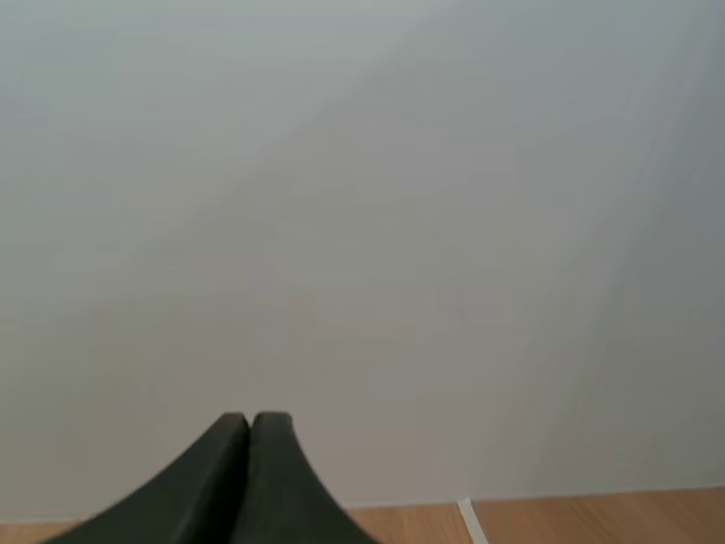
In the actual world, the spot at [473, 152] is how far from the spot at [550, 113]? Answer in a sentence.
A string stretched from the spot at [473, 152] to the spot at [550, 113] would measure 66 millimetres.
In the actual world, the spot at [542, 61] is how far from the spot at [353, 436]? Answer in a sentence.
A string stretched from the spot at [542, 61] to the spot at [353, 436] would measure 340 millimetres.
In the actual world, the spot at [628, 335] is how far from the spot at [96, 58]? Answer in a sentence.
A string stretched from the spot at [628, 335] to the spot at [96, 58] would measure 480 millimetres.
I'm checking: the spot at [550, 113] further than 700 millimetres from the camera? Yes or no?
no
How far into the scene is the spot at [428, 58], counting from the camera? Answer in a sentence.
The estimated depth of the spot at [428, 58] from the camera is 450 millimetres.
